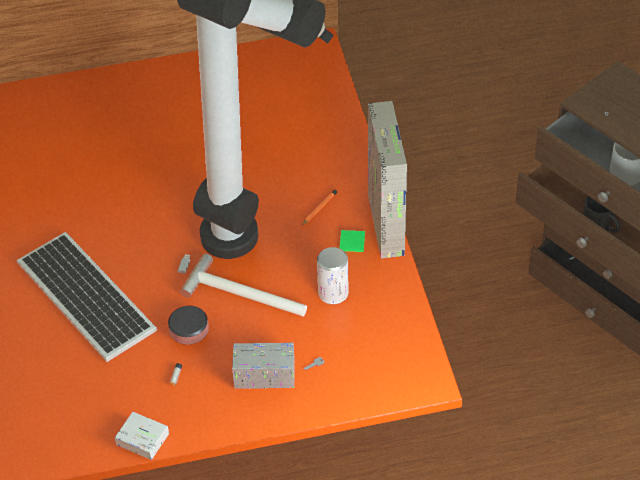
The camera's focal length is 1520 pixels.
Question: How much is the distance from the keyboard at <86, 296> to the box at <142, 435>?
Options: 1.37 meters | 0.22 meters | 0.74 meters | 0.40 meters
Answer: 0.40 meters

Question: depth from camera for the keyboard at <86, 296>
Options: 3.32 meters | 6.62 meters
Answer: 3.32 meters

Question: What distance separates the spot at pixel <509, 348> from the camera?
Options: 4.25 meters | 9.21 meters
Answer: 4.25 meters

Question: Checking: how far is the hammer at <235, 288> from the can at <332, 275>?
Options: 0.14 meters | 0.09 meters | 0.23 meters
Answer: 0.23 meters

